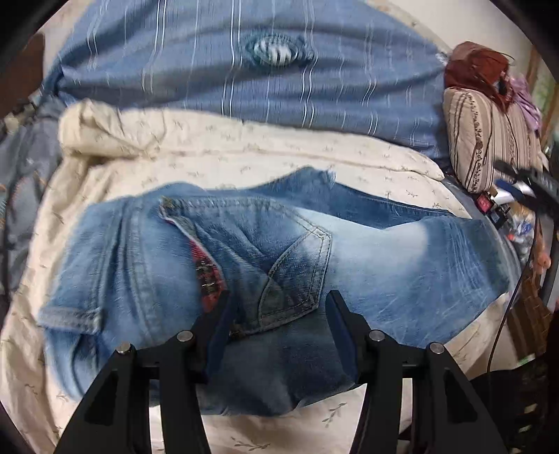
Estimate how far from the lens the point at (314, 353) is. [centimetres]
It's 13.1 centimetres away.

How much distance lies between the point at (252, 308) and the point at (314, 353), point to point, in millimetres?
Around 54 millimetres.

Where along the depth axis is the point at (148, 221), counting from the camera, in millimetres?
Estimated at 148 millimetres.

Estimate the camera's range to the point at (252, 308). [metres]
Close to 0.139 metres.

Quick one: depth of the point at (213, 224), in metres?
The point at (213, 224) sits about 0.167 metres away.

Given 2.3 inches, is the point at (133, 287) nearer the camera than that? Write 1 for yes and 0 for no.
0

